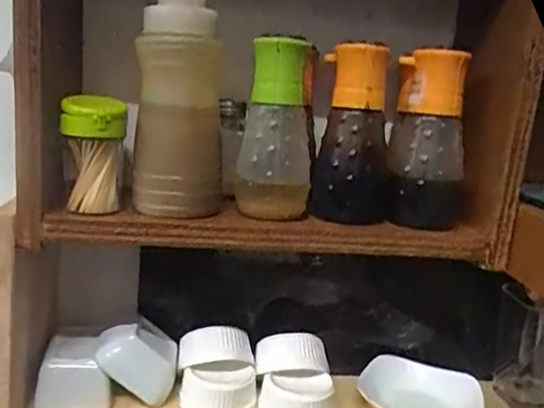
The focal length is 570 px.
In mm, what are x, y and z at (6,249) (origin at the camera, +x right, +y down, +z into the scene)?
(-191, 33, 414)

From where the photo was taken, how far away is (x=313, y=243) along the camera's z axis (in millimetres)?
438

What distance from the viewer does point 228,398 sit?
49.9 cm

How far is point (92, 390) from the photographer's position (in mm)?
492

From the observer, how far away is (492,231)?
45.0cm

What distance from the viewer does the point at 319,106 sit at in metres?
0.537

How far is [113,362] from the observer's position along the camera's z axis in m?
0.499

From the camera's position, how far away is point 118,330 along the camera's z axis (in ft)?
1.667

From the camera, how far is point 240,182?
0.452 m

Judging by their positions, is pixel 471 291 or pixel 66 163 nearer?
pixel 66 163

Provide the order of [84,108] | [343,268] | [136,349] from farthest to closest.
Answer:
[343,268] → [136,349] → [84,108]

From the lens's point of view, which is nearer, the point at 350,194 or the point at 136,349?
the point at 350,194

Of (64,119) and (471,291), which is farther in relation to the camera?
(471,291)

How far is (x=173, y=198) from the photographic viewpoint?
44.5cm

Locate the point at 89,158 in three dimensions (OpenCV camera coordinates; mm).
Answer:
(-135, -34, 424)

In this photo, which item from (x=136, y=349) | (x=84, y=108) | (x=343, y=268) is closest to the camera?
(x=84, y=108)

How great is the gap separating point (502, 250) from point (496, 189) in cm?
4.9

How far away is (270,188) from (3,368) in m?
0.250

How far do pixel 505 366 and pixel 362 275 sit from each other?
0.180 m

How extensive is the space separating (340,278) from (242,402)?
0.161 m

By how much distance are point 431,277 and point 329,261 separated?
4.31 inches

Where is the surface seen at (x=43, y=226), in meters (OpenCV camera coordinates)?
(-0.164, 0.016, 0.413)

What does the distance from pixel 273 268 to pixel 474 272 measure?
21.4 cm
